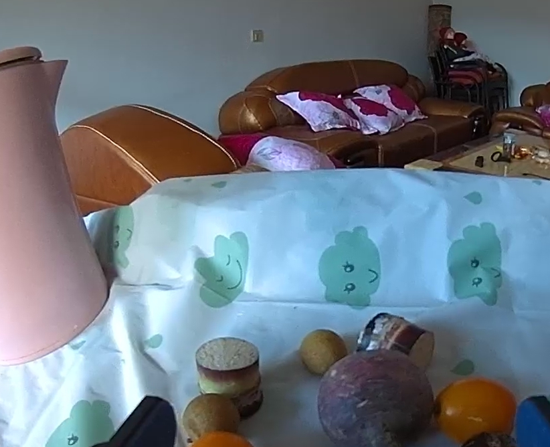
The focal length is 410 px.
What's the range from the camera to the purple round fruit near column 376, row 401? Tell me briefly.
14.5 cm.
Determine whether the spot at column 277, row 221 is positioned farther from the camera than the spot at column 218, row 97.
no
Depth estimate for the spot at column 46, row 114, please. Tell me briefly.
Looks like 26.3 cm.
